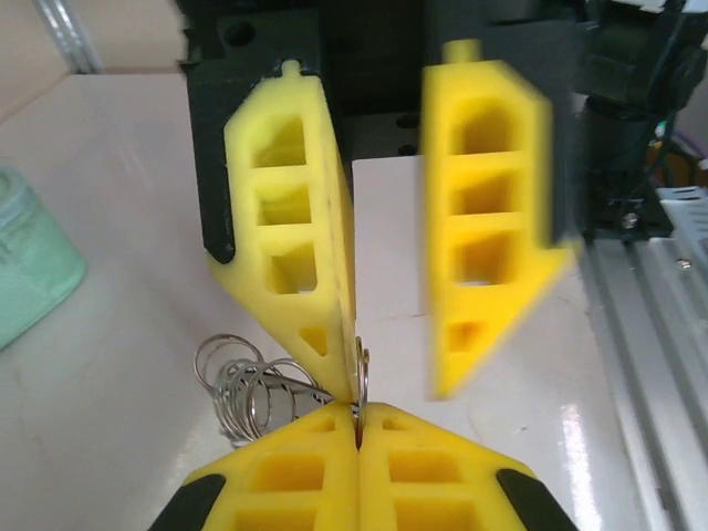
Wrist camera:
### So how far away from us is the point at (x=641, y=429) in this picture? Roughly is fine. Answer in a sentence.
The point at (x=641, y=429) sits 10 inches from the camera.

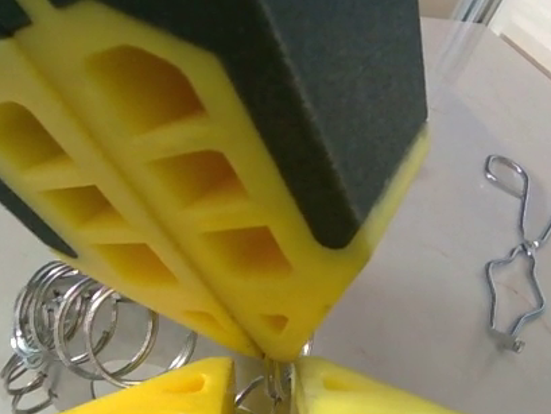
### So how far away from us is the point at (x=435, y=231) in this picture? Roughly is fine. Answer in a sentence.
The point at (x=435, y=231) sits 14 inches from the camera.

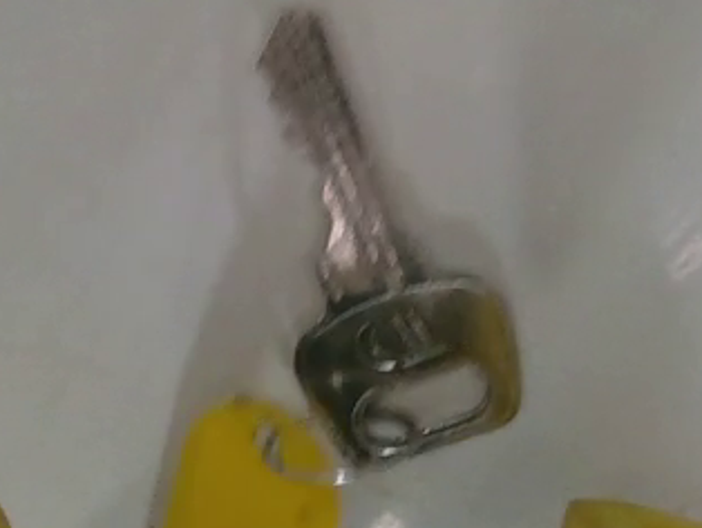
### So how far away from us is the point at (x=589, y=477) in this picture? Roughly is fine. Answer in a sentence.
The point at (x=589, y=477) sits 4 inches from the camera.

